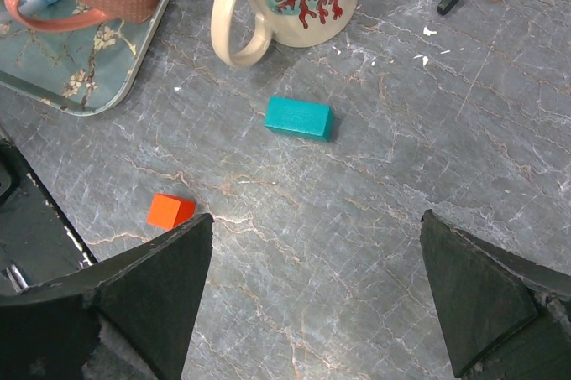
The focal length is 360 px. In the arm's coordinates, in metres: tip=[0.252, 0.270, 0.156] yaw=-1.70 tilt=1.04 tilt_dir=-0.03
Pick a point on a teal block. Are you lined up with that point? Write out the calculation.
Teal block: pixel (300, 119)
Going straight down, the gripper lands at: (348, 226)
Error right in the picture ~ -0.035 m
Error up in the picture ~ 0.082 m
Picture right, in the arm's axes = (cos(yaw), sin(yaw)) = (cos(-1.70), sin(-1.70)) = (-0.129, -0.992)
Picture up, in the arm's axes = (-sin(yaw), cos(yaw)) = (0.992, -0.129)
Move = error right * picture right + error up * picture up = -0.035 * (-0.129, -0.992) + 0.082 * (0.992, -0.129) = (0.086, 0.024) m
Target = tip + move = (0.252, 0.270) + (0.086, 0.024) = (0.338, 0.294) m
Distance to move = sqrt(0.086**2 + 0.024**2) = 0.089 m
Lined up (within 0.02 m)? 0.089 >= 0.02, so no
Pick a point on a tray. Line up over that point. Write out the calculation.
Tray: pixel (73, 69)
Going straight down, the gripper lands at: (348, 226)
Error right in the picture ~ -0.267 m
Error up in the picture ~ 0.152 m
Picture right, in the arm's axes = (cos(yaw), sin(yaw)) = (cos(-1.70), sin(-1.70)) = (-0.129, -0.992)
Picture up, in the arm's axes = (-sin(yaw), cos(yaw)) = (0.992, -0.129)
Move = error right * picture right + error up * picture up = -0.267 * (-0.129, -0.992) + 0.152 * (0.992, -0.129) = (0.185, 0.245) m
Target = tip + move = (0.252, 0.270) + (0.185, 0.245) = (0.437, 0.515) m
Distance to move = sqrt(0.185**2 + 0.245**2) = 0.307 m
Lined up before moving (within 0.02 m)? 0.307 >= 0.02, so no
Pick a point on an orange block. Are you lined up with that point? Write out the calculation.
Orange block: pixel (171, 210)
Going straight down, the gripper lands at: (348, 226)
Error right in the picture ~ -0.142 m
Error up in the picture ~ 0.013 m
Picture right, in the arm's axes = (cos(yaw), sin(yaw)) = (cos(-1.70), sin(-1.70)) = (-0.129, -0.992)
Picture up, in the arm's axes = (-sin(yaw), cos(yaw)) = (0.992, -0.129)
Move = error right * picture right + error up * picture up = -0.142 * (-0.129, -0.992) + 0.013 * (0.992, -0.129) = (0.031, 0.139) m
Target = tip + move = (0.252, 0.270) + (0.031, 0.139) = (0.283, 0.409) m
Distance to move = sqrt(0.031**2 + 0.139**2) = 0.142 m
Lined up (within 0.02 m)? 0.142 >= 0.02, so no
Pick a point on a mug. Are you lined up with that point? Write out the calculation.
Mug: pixel (302, 6)
Going straight down, the gripper lands at: (348, 226)
Error right in the picture ~ -0.028 m
Error up in the picture ~ 0.159 m
Picture right, in the arm's axes = (cos(yaw), sin(yaw)) = (cos(-1.70), sin(-1.70)) = (-0.129, -0.992)
Picture up, in the arm's axes = (-sin(yaw), cos(yaw)) = (0.992, -0.129)
Move = error right * picture right + error up * picture up = -0.028 * (-0.129, -0.992) + 0.159 * (0.992, -0.129) = (0.161, 0.007) m
Target = tip + move = (0.252, 0.270) + (0.161, 0.007) = (0.413, 0.277) m
Distance to move = sqrt(0.161**2 + 0.007**2) = 0.161 m
Lined up (within 0.02 m)? 0.161 >= 0.02, so no
